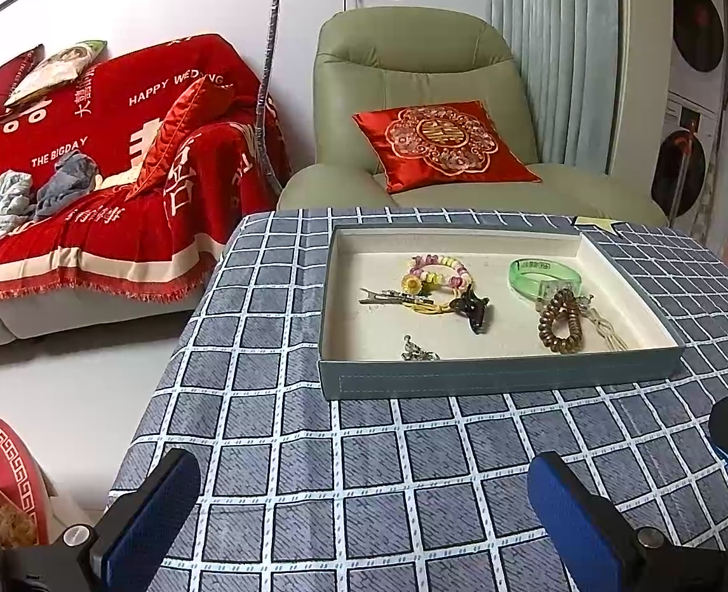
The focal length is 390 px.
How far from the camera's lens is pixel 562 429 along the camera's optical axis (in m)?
0.23

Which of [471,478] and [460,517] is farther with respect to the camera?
[471,478]

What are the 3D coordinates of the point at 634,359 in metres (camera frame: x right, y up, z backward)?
(0.202, -0.041, -0.239)

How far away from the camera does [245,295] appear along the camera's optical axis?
1.170ft

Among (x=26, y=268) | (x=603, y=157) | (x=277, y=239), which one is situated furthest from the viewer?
(x=603, y=157)

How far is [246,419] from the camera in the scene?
0.25 meters

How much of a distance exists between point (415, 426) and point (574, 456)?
0.11 m

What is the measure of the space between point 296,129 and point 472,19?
35.32 inches

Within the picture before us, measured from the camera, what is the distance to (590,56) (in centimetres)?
95.4

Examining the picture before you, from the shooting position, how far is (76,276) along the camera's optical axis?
865 mm

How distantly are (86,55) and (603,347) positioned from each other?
6.448 ft

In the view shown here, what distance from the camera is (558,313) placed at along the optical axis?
315 millimetres

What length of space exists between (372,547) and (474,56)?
1.49 metres

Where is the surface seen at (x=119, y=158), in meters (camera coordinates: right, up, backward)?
(-0.940, 0.562, -1.249)

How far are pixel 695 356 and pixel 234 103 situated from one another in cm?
146.3

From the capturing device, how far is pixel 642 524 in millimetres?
158

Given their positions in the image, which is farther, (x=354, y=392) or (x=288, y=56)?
(x=288, y=56)

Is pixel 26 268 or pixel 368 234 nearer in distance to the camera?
pixel 368 234

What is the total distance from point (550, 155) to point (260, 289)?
134.1cm

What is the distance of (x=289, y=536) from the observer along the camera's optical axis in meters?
0.17

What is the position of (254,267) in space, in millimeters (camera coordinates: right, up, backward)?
(-114, 31, -400)

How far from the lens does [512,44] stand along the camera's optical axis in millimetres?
1330

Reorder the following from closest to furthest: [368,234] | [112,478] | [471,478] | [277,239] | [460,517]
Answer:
1. [460,517]
2. [471,478]
3. [368,234]
4. [277,239]
5. [112,478]
